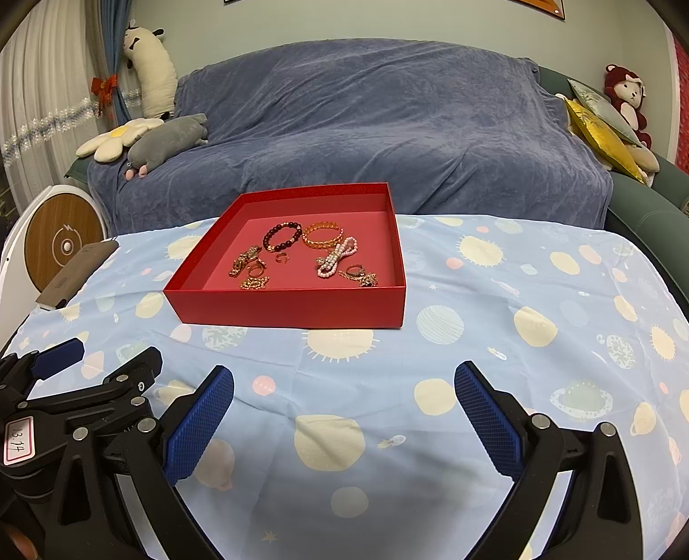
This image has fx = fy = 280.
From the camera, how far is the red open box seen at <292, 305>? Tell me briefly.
From the lens, the red open box seen at <292, 305> is about 9.4 in away.
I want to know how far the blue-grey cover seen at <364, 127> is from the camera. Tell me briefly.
Measured from the camera, the blue-grey cover seen at <364, 127> is 37.7 in away.
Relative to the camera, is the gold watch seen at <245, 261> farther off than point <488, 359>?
Yes.
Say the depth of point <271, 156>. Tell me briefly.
The estimated depth of point <271, 156> from the camera is 32.3 in.
